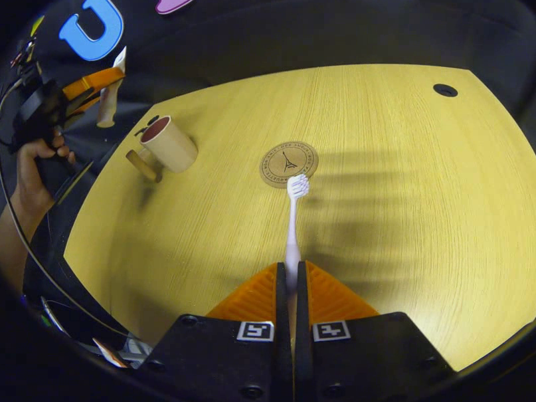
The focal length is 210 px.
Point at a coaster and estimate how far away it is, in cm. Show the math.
Position in the image: (289, 159)
Edges: (261, 175), (315, 151)
Apparent size = sqrt((315 - 261)^2 + (175 - 151)^2) = 59 px
True size: about 9.6 cm
Distance from the camera = focal length * true size / apparent size = 210 * 9.6 / 59 = 34.2 cm
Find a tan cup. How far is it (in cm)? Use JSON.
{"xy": [165, 141], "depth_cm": 33.9}
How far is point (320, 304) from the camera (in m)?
0.089
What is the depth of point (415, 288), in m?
0.174
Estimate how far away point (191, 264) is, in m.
0.271
